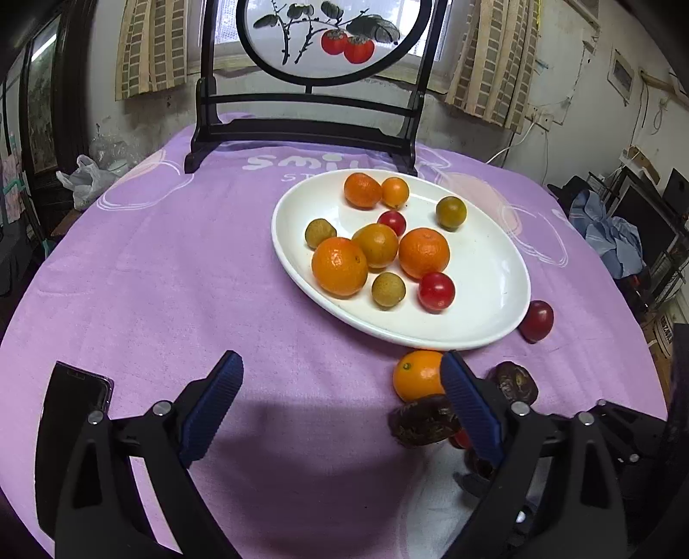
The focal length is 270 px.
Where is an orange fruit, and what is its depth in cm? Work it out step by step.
Location: (338, 262)
Edges: (314, 253), (366, 279)
Size in pixels = √((366 - 314)² + (279 - 253)²) = 58 px
Actual size ≈ 4.2 cm
Depth = focal length · actual size / size in pixels = 270 · 4.2 / 58 = 19.6 cm
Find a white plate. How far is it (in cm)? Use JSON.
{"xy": [486, 268], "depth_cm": 25.6}
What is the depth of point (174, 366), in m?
0.146
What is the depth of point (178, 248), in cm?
21.4
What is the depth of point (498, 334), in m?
0.160
